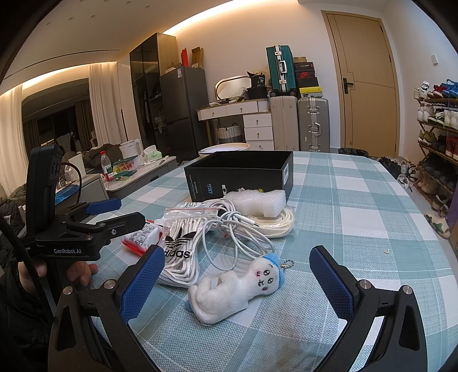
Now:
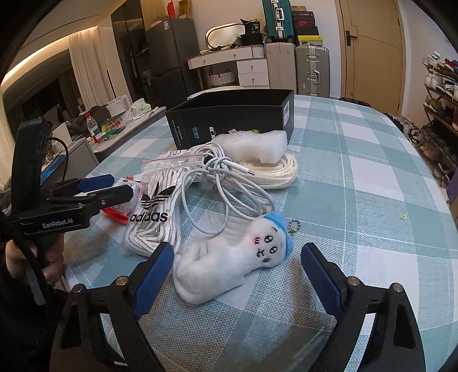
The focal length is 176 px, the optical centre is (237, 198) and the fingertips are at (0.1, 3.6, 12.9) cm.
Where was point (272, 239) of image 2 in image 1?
[269, 272]
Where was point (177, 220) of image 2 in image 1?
[196, 258]
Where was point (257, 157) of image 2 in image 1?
[261, 212]
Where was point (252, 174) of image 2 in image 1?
[257, 225]
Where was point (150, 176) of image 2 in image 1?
[171, 221]
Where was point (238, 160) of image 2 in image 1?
[246, 214]
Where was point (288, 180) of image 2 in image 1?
[286, 230]
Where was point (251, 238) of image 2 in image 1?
[254, 272]
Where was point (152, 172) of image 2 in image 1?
[174, 219]
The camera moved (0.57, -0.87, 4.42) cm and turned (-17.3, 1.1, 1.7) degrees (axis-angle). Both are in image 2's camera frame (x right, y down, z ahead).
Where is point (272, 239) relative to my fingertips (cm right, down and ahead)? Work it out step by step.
Same point in image 1: (269, 272)
Lens distortion: too large to triangulate
Depth by eye ≈ 11.6 cm
Right of the camera = (x − centre x) × depth / focal length = (272 − 237) × 11.6 / 176 = 2.3 cm
Down from the camera = (y − centre y) × depth / focal length = (239 − 198) × 11.6 / 176 = 2.7 cm
Offset = (right, down, depth) − fingertips = (2.3, 2.7, 11.6) − (0.1, 3.6, 12.9) = (2.2, -0.9, -1.3) cm
Between the fingers? maybe
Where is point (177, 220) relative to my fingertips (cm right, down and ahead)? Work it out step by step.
Same point in image 1: (196, 258)
Lens distortion: small
Corrected for the turn = (196, 258) rotated by (17.3, -1.1, -1.7) degrees = (196, 204)
Shift in x = 196 − 177 = 19 px
Pixels from centre = 196 − 237 = -41 px
Depth = (focal length × move right − pixels from centre × move ahead) / shift = (176 × 0.57 − (-41) × 4.42) / 19 = (100.32 − (-181.22)) / 19 = 281.54 / 19 = 14.8 cm
Right of the camera ≈ -5.3 cm
Down from the camera ≈ 1.9 cm
Offset = (right, down, depth) − fingertips = (-5.3, 1.9, 14.8) − (0.1, 3.6, 12.9) = (-5.4, -1.7, 1.9) cm
Between the fingers? no
